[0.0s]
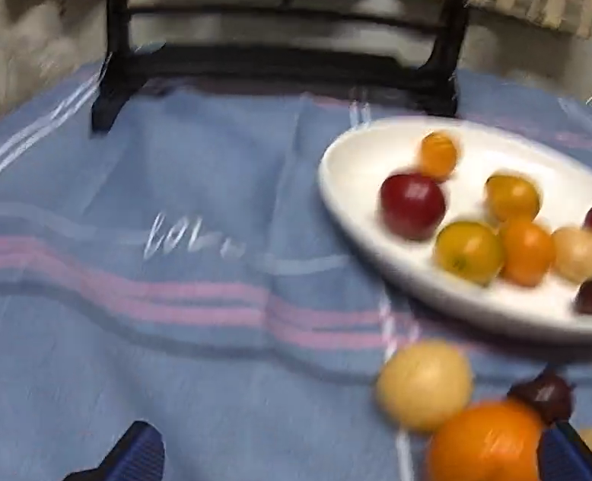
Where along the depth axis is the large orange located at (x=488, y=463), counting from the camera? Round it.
about 5 inches
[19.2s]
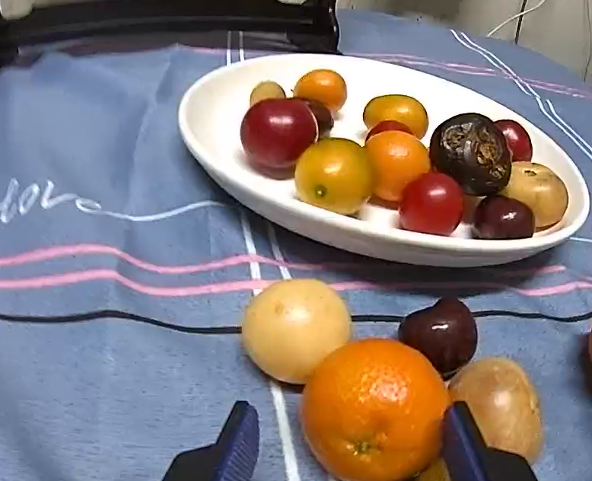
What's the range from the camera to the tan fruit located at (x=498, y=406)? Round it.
about 5 inches
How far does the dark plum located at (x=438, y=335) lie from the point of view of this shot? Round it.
about 7 inches
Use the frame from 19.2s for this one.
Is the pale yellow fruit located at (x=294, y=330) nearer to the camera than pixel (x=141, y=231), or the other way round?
the pale yellow fruit located at (x=294, y=330)
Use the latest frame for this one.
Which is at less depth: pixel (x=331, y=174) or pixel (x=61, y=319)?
pixel (x=61, y=319)
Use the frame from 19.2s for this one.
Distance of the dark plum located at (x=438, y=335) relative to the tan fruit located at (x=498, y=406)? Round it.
about 2 inches
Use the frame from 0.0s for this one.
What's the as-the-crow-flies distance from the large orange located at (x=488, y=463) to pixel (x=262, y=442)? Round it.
about 3 inches
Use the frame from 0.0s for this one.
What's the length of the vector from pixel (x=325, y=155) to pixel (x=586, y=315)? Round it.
about 7 inches
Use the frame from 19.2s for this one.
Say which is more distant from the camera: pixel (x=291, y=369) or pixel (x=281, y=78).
pixel (x=281, y=78)
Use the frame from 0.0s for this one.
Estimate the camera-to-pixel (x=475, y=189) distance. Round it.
about 13 inches
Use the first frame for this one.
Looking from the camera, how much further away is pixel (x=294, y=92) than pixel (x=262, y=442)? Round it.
about 13 inches
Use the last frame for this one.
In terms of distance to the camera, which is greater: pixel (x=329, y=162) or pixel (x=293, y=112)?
pixel (x=293, y=112)
